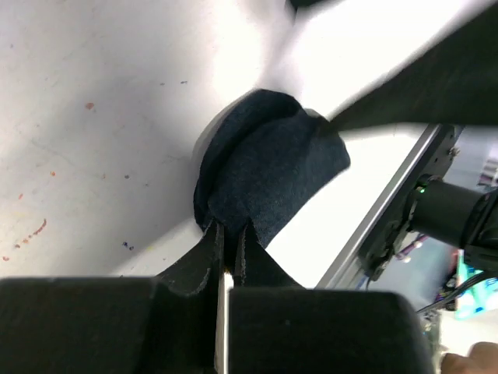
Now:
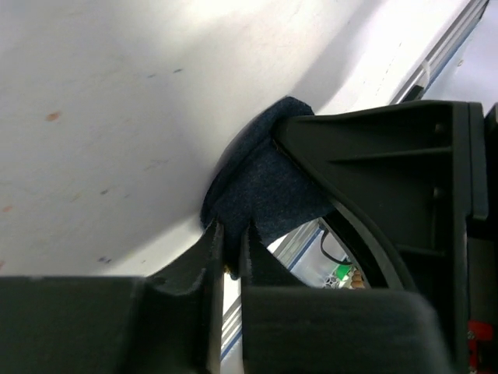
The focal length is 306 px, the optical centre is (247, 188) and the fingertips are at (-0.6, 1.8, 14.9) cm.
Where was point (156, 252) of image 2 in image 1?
[176, 252]
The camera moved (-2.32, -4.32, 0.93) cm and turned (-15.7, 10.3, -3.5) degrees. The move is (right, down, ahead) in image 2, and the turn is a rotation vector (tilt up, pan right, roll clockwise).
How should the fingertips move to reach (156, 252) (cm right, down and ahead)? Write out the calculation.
In image 1: (176, 252)
Lens distortion: small
With the camera's turn undone = (176, 252) rotated by (15.7, -10.3, 3.5) degrees = (115, 162)
Disparity in y = 162 - 252 = -90 px
Pixels from centre = 162 - 188 = -26 px
Depth = (focal length * move down - pixels from centre * move ahead) / disparity = (306 * (-4.32) - (-26) * 0.93) / (-90) = (-1321.92 - (-24.18)) / (-90) = -1297.74 / (-90) = 14.4 cm
Right of the camera = (x - centre x) * depth / focal length = (156 - 247) * 14.4 / 306 = -4.3 cm
Down from the camera = (y - centre y) * depth / focal length = (252 - 188) * 14.4 / 306 = 3.0 cm
Offset = (right, down, depth) - fingertips = (-4.3, 3.0, 14.4) - (-0.6, 1.8, 14.9) = (-3.7, 1.2, -0.5) cm
If I closed now, would that point be between the fingertips? maybe
